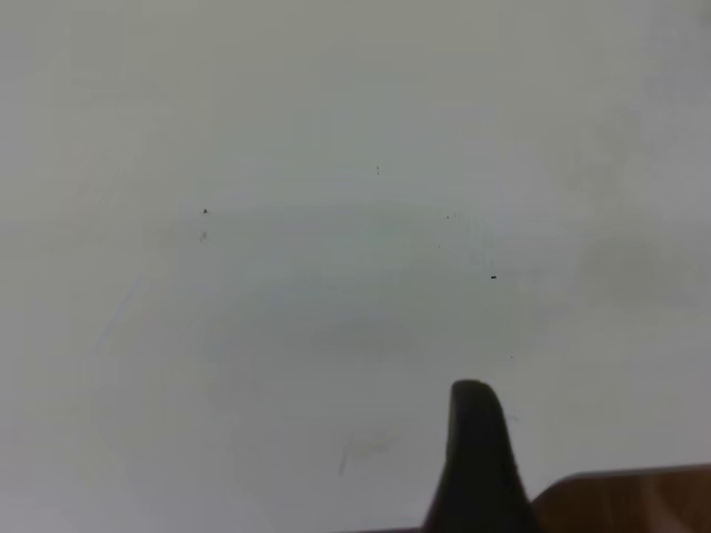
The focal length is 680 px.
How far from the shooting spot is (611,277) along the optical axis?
1.526 feet

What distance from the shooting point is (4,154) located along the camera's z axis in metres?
0.486

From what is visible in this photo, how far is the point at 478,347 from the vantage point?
0.442m

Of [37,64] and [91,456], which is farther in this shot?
[37,64]

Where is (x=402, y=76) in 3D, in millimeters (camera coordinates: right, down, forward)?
(30, -151, 519)

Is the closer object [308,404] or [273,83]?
[308,404]

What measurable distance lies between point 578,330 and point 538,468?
0.094 m

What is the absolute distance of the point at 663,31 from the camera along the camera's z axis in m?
0.542

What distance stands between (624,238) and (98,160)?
1.229ft

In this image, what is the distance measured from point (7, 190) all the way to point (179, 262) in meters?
0.133

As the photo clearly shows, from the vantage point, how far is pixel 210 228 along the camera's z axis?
471 millimetres

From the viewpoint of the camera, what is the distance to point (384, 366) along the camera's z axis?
0.435m

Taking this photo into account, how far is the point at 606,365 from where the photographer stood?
1.446 ft

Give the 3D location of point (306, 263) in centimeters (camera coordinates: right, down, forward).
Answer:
(-3.9, -0.7, 46.2)

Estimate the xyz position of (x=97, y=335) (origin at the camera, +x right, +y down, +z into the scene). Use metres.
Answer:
(-0.170, 0.039, 0.439)

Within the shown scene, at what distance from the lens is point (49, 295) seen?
1.469ft

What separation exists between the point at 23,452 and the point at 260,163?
0.241m

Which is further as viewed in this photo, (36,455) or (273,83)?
(273,83)

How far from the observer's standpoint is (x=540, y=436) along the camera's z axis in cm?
42.1

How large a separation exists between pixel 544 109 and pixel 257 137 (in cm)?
21.6
